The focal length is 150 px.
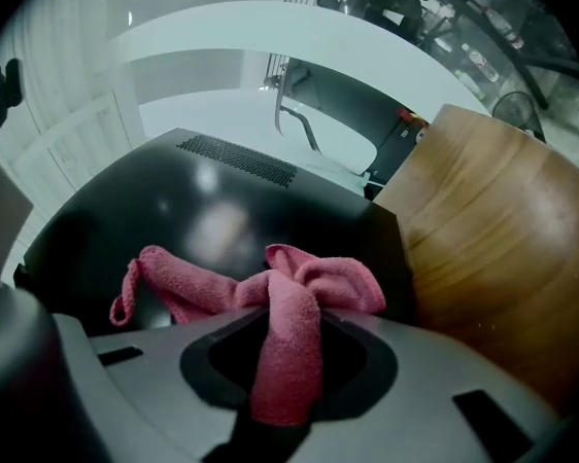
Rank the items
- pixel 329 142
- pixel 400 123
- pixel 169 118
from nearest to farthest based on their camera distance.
pixel 400 123
pixel 329 142
pixel 169 118

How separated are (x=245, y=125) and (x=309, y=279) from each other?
6.700ft

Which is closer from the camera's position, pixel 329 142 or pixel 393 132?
pixel 393 132

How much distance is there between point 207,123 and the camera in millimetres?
1458

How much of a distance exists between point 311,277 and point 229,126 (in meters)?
1.999

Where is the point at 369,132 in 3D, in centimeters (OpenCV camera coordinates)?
(52.4, -65.0, 85.3)

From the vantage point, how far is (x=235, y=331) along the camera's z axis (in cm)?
6.8

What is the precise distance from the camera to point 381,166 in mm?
998

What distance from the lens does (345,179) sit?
125.1 centimetres

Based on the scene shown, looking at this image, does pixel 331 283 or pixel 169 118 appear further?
pixel 169 118

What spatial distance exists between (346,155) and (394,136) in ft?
1.240

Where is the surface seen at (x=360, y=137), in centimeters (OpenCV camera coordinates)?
(48.4, -64.5, 91.9)

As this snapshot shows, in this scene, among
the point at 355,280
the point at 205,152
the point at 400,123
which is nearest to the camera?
the point at 355,280

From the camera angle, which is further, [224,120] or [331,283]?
[224,120]

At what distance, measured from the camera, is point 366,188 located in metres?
1.170

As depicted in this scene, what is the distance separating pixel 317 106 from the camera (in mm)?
863

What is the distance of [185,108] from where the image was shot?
5.350 feet

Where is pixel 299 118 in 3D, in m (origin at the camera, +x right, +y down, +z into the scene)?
(0.073, -0.818, 0.982)

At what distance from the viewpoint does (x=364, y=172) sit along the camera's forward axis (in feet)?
3.686

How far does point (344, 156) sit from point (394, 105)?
51.2cm

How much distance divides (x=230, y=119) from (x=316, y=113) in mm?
1292

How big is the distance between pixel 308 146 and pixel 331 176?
313mm

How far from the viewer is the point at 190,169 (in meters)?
0.197
